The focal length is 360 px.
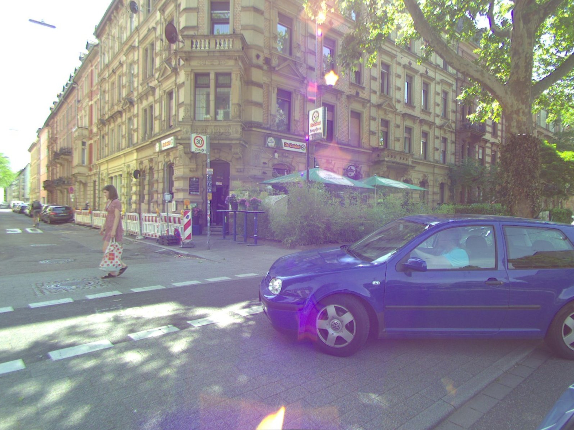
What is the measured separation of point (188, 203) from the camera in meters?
17.5

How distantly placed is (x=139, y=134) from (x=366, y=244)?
2254 cm

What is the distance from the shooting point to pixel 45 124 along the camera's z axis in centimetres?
6252

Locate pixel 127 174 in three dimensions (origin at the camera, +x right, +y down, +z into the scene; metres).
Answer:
(-11.50, -2.79, 25.89)

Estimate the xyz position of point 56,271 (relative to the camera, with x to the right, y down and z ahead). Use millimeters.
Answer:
(-4994, 1180, 7840)

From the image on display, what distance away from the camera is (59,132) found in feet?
171

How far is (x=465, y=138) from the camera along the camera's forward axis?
31.6 m

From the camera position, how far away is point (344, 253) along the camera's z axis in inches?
163

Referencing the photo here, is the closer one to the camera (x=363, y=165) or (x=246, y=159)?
(x=246, y=159)

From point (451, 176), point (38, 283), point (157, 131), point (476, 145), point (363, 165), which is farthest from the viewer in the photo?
point (476, 145)

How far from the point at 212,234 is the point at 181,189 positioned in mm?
2706

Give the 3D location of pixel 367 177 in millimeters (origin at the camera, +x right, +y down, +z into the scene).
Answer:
(4407, -1972, 19270)

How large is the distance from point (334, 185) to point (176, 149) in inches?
326

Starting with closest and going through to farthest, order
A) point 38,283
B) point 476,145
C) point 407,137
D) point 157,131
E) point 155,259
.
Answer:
point 38,283 → point 155,259 → point 157,131 → point 407,137 → point 476,145

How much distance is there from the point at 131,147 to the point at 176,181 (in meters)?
7.80

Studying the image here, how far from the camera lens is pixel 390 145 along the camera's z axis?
2470 centimetres

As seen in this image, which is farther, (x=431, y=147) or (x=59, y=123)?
(x=59, y=123)

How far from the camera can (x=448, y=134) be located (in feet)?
97.6

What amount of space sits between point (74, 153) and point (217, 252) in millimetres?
33699

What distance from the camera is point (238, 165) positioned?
17.1 metres

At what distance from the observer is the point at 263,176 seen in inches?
692

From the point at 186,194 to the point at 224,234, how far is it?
10.3 ft
